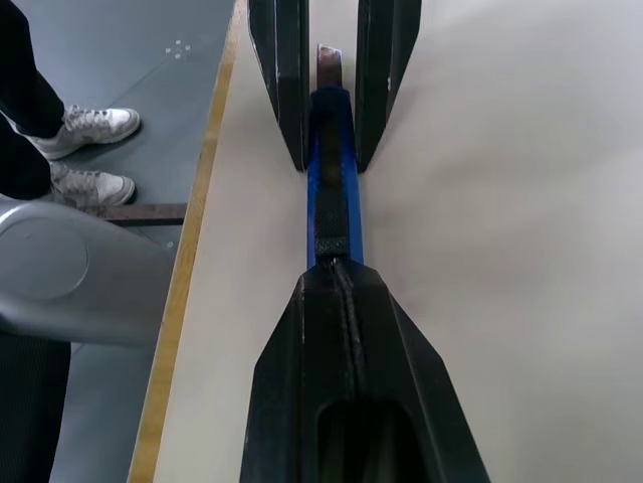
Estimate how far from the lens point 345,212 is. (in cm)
Looks like 10 cm.
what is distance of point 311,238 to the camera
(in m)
Estimated at 0.11 m.
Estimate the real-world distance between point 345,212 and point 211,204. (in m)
Roughly 0.05 m.
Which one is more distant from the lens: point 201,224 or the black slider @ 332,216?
Point 201,224, it's more distant.
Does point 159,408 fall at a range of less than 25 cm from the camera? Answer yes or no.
Yes
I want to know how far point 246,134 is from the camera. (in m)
Roughly 0.14 m from the viewpoint.
